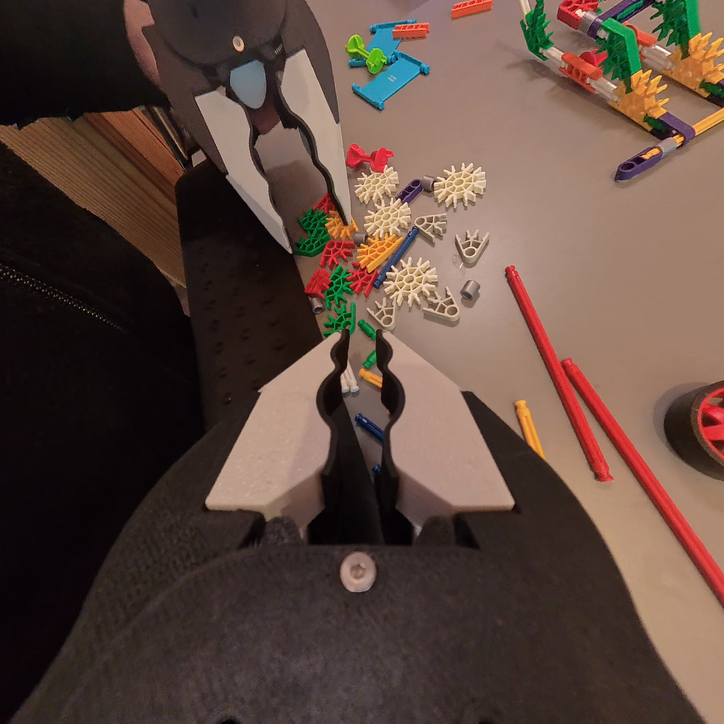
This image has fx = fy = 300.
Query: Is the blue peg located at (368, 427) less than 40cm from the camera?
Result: Yes.
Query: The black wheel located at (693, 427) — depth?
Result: 13.0cm.
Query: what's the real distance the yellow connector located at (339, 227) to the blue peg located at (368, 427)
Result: 16.6cm.
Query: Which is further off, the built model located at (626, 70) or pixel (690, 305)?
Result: The built model located at (626, 70).
